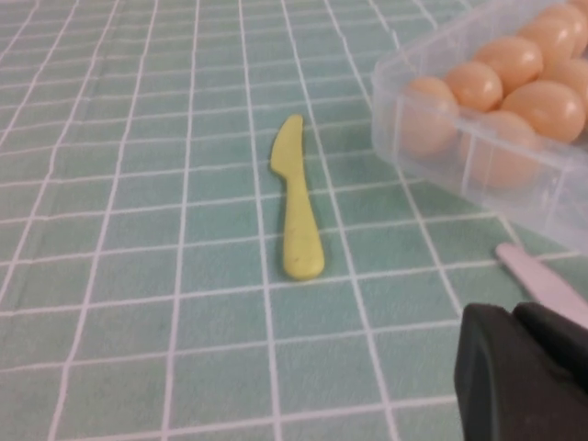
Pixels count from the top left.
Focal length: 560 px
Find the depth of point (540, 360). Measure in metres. 0.088 metres
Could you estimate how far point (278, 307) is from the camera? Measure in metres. 0.283 metres
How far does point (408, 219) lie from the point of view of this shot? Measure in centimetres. 32.8 centimetres
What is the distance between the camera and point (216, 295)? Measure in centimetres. 29.2 centimetres
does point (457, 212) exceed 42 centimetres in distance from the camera no
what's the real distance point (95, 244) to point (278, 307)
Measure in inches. 4.8 inches
